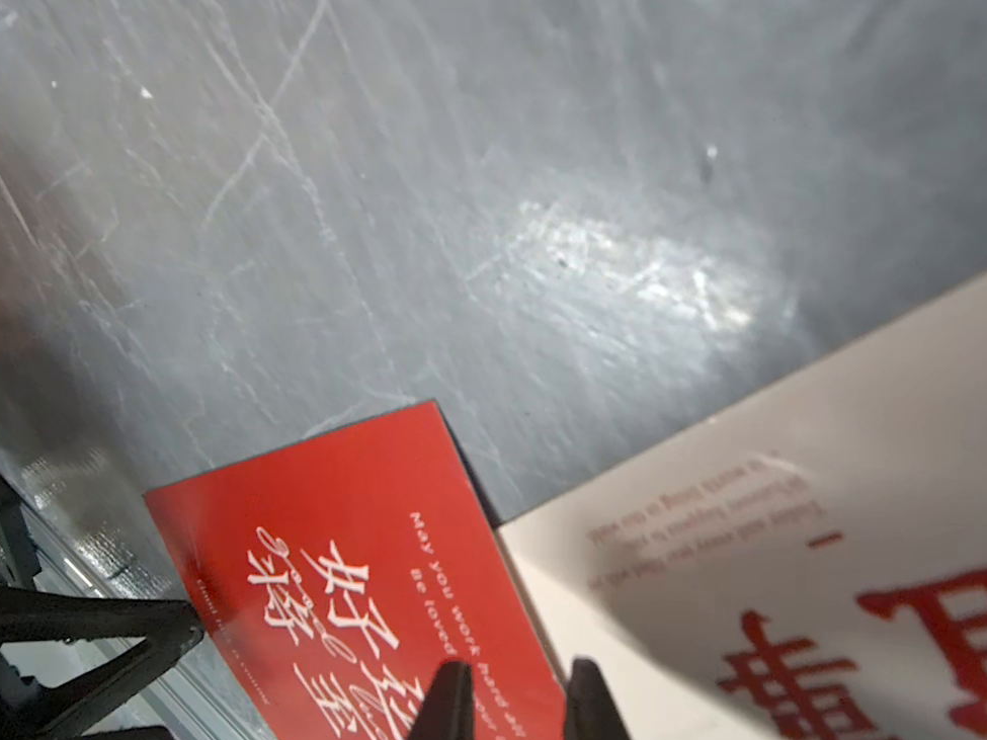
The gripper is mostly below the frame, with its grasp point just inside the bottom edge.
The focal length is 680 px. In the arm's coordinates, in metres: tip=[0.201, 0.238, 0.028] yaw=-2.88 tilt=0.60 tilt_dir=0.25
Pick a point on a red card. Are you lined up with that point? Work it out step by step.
Red card: pixel (330, 545)
Where the gripper would land if lowered straight down: (583, 609)
Error right in the picture ~ -0.061 m
Error up in the picture ~ -0.021 m, ignoring height (the point only appears above the landing spot because of the viewpoint)
Picture right, in the arm's axes = (cos(yaw), sin(yaw)) = (cos(-2.88), sin(-2.88)) = (-0.966, -0.259)
Picture up, in the arm's axes = (-sin(yaw), cos(yaw)) = (0.259, -0.966)
Move = error right * picture right + error up * picture up = -0.061 * (-0.966, -0.259) + (-0.021) * (0.259, -0.966) = (0.053, 0.036) m
Goal = tip + move = (0.201, 0.238) + (0.053, 0.036) = (0.254, 0.274) m
Length of the move = sqrt(0.053**2 + 0.036**2) = 0.064 m
Lined up (within 0.02 m)? 0.064 >= 0.02, so no
